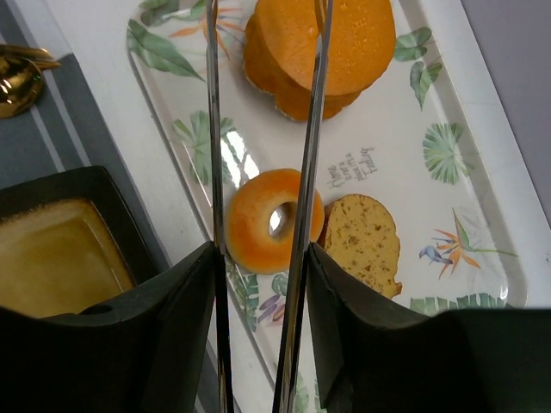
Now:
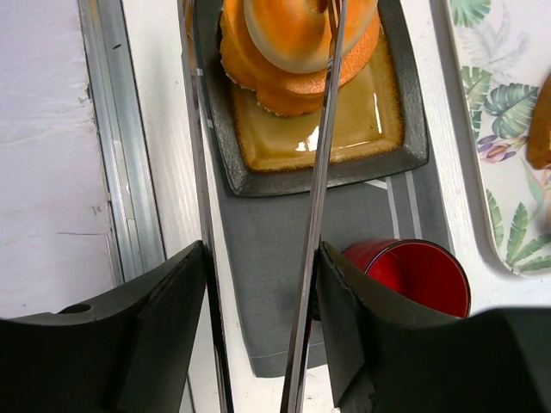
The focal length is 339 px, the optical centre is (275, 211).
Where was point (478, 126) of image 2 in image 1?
[256, 291]
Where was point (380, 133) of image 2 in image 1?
hidden
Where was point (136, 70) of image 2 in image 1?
out of view
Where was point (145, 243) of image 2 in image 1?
out of view
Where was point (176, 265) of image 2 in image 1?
on the gripper
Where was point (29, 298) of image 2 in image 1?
out of view
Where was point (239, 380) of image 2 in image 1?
out of view
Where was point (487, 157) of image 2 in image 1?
[273, 321]
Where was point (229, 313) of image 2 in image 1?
out of view
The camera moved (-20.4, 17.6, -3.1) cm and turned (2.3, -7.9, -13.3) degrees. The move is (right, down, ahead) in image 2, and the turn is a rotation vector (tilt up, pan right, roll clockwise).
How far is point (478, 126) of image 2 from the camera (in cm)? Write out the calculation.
Same point in image 1: (256, 291)
Lens distortion: small
With the camera's turn undone = (256, 291) rotated by (-2.3, 7.9, 13.3) degrees = (283, 304)
Parallax in x = 283 - 478 = -195 px
Pixels from centre = 283 - 275 = 8 px
Depth = (focal length · move right - pixels from centre · move ahead) / parallax = (339 · (-20.4) - 8 · (-3.1)) / (-195) = (-6915.6 - (-24.8)) / (-195) = -6890.8 / (-195) = 35.3 cm
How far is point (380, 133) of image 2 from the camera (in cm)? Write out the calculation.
Same point in image 1: hidden, so can't triangulate
Depth ≈ 32.5 cm
